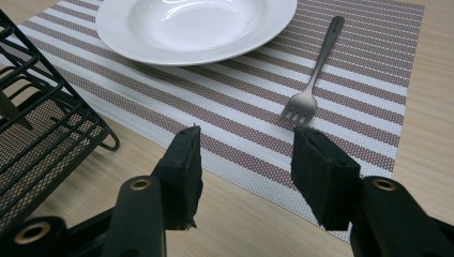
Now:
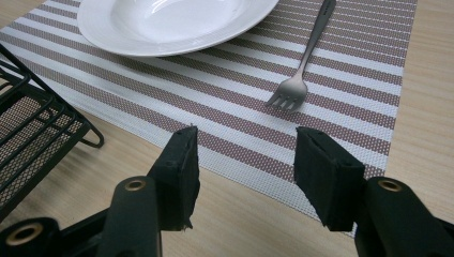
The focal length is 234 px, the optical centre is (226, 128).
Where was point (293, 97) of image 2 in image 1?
[304, 112]
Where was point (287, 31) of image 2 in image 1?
[298, 46]
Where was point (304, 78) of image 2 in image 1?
[314, 93]
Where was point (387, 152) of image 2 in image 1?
[391, 168]
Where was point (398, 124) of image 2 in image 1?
[402, 143]
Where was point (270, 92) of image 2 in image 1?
[281, 105]
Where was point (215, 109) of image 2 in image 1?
[228, 119]
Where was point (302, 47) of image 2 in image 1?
[312, 63]
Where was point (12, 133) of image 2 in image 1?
[40, 138]
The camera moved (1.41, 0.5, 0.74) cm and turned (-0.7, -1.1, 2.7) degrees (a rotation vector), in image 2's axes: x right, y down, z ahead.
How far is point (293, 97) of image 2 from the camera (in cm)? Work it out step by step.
Match in image 1: (304, 112)
Lens distortion: small
Corrected for the turn = (304, 112) rotated by (0.7, 1.1, -2.7) degrees = (308, 105)
Disparity in x = 308 - 293 = 15 px
Pixels from centre = 308 - 226 = 82 px
Depth = (focal length * move right - pixels from centre * move ahead) / disparity = (234 * 1.41 - 82 * 0.74) / 15 = (329.94 - 60.68) / 15 = 269.26 / 15 = 18.0 cm
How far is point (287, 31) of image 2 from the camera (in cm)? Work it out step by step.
Match in image 1: (298, 46)
Lens distortion: small
Corrected for the turn = (298, 46) rotated by (0.7, 1.1, -2.7) degrees = (299, 39)
Disparity in x = 299 - 287 = 12 px
Pixels from centre = 299 - 226 = 73 px
Depth = (focal length * move right - pixels from centre * move ahead) / disparity = (234 * 1.41 - 73 * 0.74) / 12 = (329.94 - 54.02) / 12 = 275.92 / 12 = 23.0 cm
